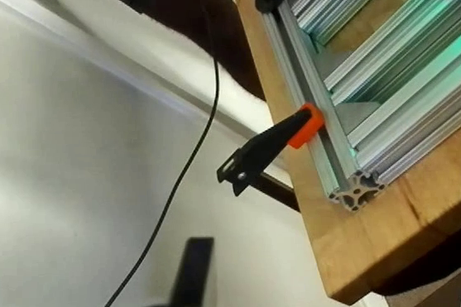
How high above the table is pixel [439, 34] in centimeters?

3.0 centimetres.

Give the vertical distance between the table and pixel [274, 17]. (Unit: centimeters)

2.8 centimetres.

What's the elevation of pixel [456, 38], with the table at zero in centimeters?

3.0 centimetres.

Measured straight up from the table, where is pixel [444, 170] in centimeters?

0.0 centimetres.

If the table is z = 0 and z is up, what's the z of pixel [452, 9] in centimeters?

3.2 centimetres.

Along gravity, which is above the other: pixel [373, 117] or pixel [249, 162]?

Pixel [249, 162].

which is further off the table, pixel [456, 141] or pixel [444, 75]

Pixel [444, 75].

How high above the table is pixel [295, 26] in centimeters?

3.0 centimetres.

